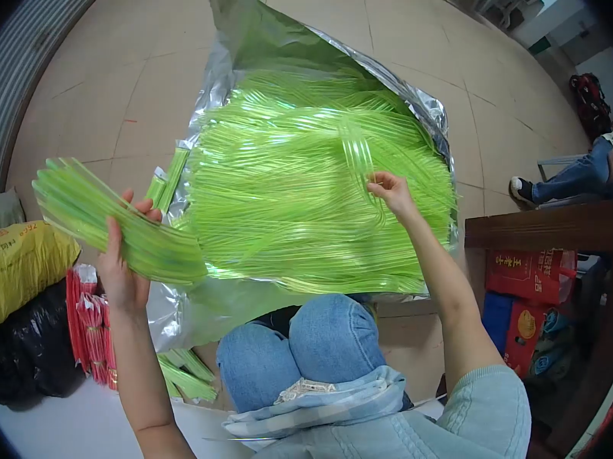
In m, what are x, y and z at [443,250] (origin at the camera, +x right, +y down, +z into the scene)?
(0.235, 0.037, 0.355)

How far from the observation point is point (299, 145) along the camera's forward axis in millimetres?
549

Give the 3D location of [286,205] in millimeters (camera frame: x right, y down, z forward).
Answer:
(-49, -57, 567)

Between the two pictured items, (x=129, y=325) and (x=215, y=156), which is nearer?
(x=129, y=325)

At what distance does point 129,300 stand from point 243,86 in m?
0.740

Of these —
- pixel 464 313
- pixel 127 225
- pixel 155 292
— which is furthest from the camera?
pixel 155 292

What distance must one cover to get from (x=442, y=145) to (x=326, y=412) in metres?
0.756

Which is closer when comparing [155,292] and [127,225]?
[127,225]

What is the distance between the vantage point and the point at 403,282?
605 millimetres

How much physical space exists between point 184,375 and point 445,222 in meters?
1.005

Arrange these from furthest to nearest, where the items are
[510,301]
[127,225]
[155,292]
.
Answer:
[510,301]
[155,292]
[127,225]

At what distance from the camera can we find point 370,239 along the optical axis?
1.987ft

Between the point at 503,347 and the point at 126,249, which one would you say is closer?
the point at 126,249

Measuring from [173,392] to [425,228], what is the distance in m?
0.966

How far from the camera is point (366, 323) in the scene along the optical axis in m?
0.307

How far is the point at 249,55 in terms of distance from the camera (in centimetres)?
62.4

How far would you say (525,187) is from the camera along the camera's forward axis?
2.435ft

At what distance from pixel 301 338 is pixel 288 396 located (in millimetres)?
85

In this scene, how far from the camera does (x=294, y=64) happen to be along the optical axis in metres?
0.664

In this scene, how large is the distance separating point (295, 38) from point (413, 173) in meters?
0.556

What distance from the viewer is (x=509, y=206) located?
0.777m

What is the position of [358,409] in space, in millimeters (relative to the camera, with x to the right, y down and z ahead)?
(65, 220, 221)

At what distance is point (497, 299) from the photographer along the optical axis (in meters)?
0.651
